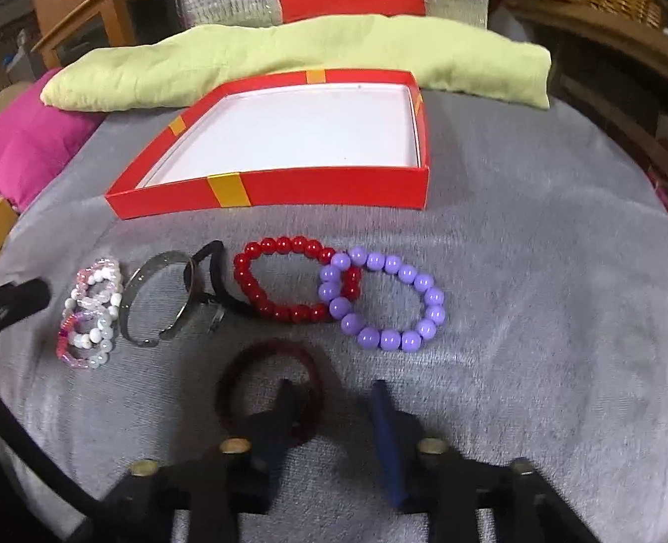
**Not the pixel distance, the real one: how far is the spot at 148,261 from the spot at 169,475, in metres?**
approximately 0.163 metres

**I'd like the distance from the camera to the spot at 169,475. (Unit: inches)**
approximately 2.4 inches

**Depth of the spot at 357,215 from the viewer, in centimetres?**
approximately 19.1 centimetres

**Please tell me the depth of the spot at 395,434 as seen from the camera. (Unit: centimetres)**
approximately 8.2 centimetres

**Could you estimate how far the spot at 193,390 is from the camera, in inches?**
approximately 5.0 inches

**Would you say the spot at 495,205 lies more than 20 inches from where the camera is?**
no

